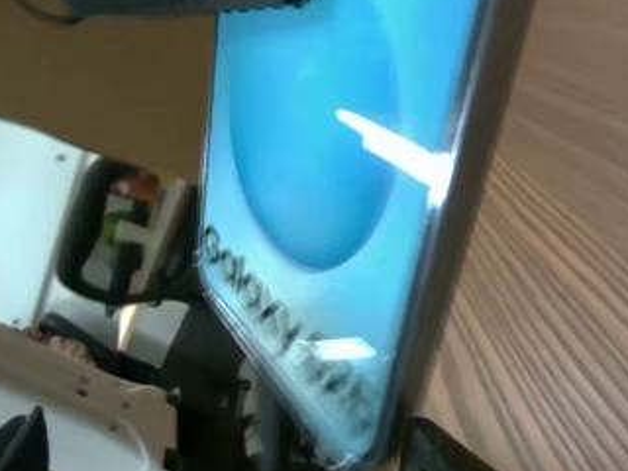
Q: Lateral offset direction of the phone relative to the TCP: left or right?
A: I'd say right.
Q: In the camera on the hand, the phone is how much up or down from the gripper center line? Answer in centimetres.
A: 5.2 centimeters up in the wrist view.
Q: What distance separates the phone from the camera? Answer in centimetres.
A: 8.3 centimeters from the camera.
